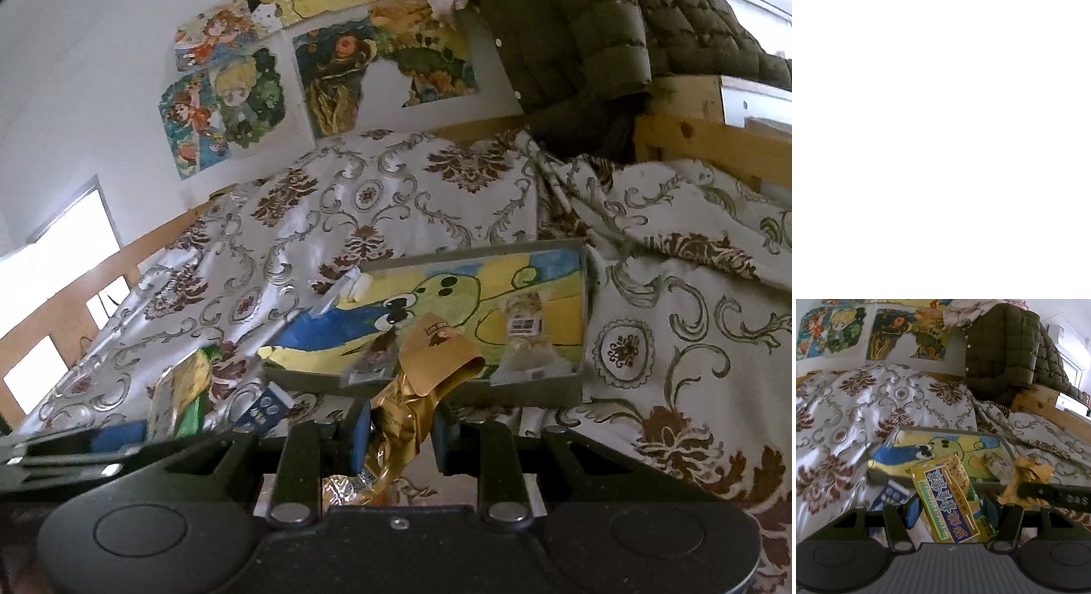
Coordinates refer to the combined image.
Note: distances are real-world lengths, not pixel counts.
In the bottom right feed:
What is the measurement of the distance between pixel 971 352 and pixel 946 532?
943 millimetres

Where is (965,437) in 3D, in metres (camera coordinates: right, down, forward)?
(0.074, -0.030, 0.564)

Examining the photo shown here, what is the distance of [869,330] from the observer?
32.23 inches

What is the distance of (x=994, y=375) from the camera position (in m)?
0.791

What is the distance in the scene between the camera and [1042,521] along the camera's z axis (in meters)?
0.071

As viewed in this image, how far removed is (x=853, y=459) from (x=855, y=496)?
121 millimetres

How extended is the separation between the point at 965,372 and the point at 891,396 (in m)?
0.753

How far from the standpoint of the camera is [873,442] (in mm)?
482

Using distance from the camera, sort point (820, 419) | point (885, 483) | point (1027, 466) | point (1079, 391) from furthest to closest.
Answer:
point (1079, 391)
point (820, 419)
point (885, 483)
point (1027, 466)

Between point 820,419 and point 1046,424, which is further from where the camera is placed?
point 1046,424

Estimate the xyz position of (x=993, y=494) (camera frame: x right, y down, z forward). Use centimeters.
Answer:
(10.8, 10.4, 34.4)

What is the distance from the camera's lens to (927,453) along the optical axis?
0.481 m

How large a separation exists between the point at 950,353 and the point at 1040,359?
0.622 m

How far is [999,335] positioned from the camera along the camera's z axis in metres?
0.691

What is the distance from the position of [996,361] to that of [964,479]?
80.4 centimetres

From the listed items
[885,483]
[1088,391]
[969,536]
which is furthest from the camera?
[1088,391]

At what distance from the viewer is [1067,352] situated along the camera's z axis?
116.8 cm

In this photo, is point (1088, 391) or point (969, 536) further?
point (1088, 391)

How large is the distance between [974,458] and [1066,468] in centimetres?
27.5

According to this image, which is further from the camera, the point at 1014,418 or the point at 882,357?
the point at 882,357

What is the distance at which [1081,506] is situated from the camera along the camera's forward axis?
0.315ft

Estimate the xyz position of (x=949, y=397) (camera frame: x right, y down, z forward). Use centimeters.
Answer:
(2.7, -21.2, 71.3)

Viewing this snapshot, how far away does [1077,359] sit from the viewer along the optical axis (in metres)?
1.236
